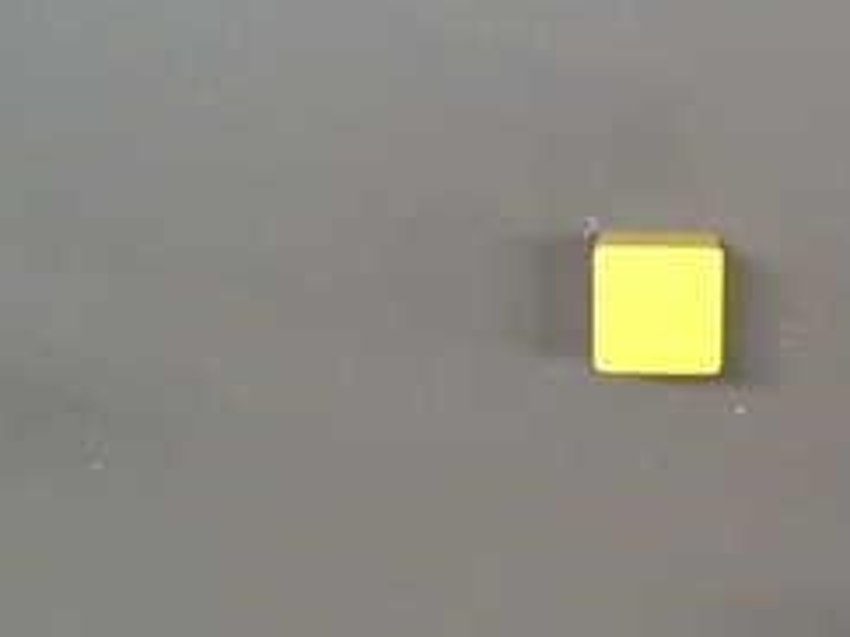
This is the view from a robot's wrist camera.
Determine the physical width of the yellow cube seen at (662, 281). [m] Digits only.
0.05
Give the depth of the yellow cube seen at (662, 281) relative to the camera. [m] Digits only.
0.52
